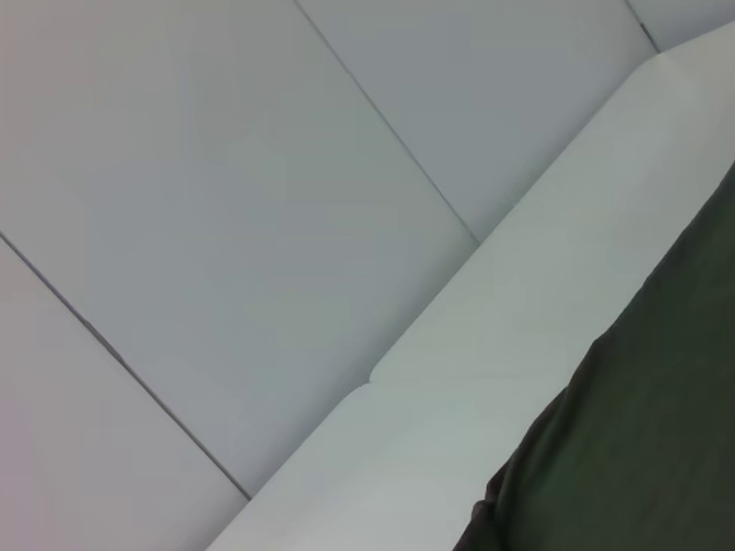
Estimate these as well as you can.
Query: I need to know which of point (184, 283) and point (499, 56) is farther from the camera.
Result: Point (499, 56).
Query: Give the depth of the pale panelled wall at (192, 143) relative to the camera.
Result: About 35.4 in.
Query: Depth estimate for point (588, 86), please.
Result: About 44.6 in.
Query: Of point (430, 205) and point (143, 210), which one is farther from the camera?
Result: Point (430, 205).
